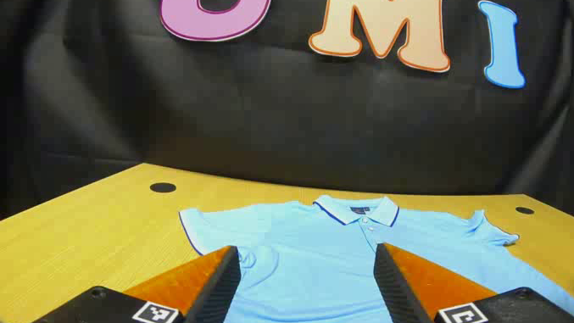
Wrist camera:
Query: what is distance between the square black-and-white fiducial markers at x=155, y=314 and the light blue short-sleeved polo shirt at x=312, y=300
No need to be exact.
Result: 22 cm
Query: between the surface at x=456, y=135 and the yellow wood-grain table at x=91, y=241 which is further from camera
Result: the surface at x=456, y=135
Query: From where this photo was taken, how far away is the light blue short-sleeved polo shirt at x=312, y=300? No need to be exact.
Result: 25 cm
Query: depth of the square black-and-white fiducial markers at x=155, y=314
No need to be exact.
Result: 7 cm
